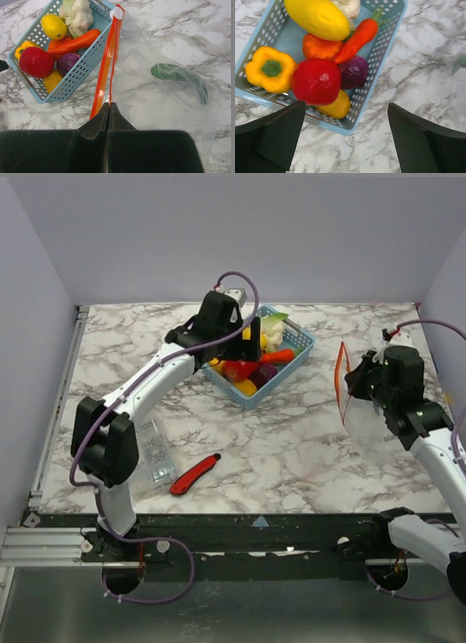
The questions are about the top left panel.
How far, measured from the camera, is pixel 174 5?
371mm

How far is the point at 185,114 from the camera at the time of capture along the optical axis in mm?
319

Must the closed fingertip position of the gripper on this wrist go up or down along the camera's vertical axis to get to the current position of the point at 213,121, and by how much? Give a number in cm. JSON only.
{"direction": "down", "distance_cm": 5.2}

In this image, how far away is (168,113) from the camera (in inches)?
12.98

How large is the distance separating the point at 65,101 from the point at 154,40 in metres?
0.305

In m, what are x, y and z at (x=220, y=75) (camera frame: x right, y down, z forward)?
(0.230, -0.026, 0.310)

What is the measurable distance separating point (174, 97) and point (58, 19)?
0.344 m

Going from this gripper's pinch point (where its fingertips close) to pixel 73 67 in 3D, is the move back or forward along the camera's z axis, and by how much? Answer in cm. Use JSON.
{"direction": "forward", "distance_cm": 18.3}

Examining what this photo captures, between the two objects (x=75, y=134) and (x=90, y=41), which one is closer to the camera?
(x=75, y=134)

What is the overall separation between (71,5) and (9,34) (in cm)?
37.0

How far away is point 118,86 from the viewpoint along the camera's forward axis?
37.9 centimetres

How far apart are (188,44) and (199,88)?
111mm

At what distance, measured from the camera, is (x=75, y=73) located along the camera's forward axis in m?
0.357

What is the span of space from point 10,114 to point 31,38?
0.887 feet

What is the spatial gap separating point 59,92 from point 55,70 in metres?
0.072

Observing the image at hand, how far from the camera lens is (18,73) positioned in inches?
15.10

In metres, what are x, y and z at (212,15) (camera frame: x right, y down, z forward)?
(0.231, -0.175, 0.338)

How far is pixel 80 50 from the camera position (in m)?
0.415

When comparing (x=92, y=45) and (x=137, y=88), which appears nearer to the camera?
(x=92, y=45)

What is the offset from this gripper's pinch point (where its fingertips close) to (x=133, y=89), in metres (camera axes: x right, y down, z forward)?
(0.049, -0.013, 0.216)

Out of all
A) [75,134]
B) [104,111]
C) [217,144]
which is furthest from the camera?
[217,144]

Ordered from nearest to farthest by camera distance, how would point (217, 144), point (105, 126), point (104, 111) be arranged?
point (105, 126) < point (104, 111) < point (217, 144)

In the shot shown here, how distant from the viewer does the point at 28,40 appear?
1.339 ft

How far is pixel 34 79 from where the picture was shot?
1.338 feet

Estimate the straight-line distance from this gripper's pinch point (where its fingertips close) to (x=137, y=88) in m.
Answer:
0.222

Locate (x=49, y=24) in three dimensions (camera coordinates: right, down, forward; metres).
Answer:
(-0.162, -0.153, 0.339)
